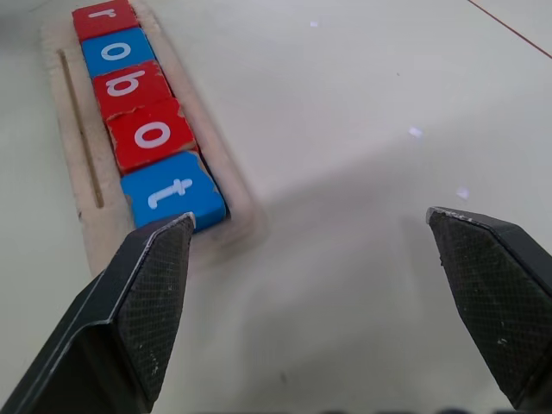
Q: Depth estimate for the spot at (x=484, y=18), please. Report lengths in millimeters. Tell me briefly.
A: 194 millimetres or so.
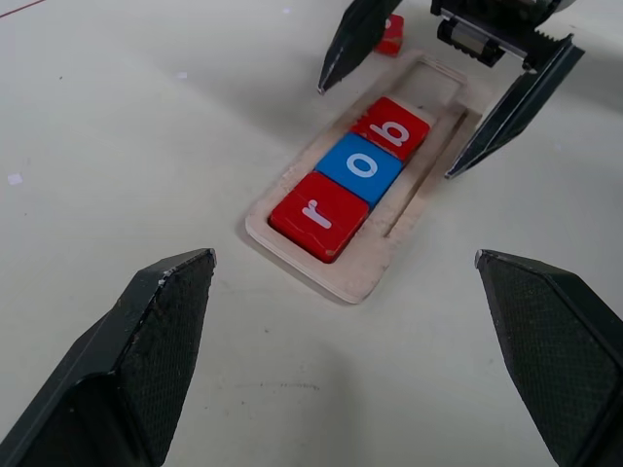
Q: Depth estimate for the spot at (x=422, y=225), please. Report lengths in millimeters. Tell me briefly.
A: 172 millimetres or so.
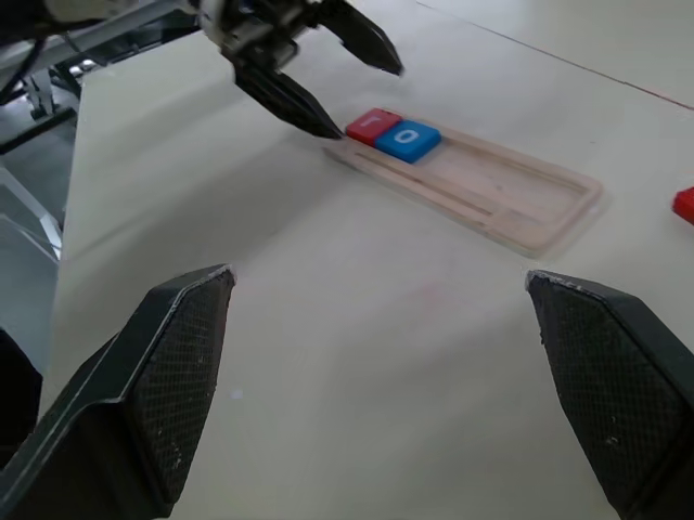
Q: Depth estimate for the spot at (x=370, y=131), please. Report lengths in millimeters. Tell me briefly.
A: 290 millimetres or so.
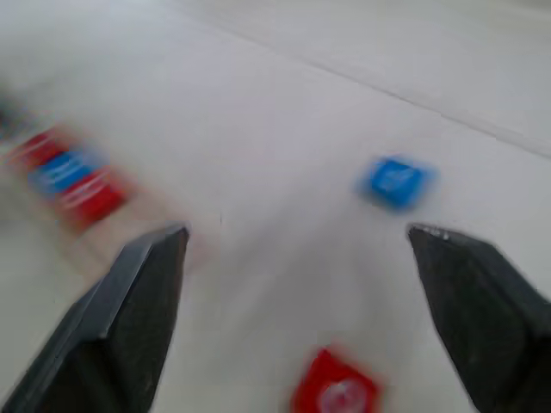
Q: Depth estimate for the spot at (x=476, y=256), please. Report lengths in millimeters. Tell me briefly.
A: 71 millimetres or so.
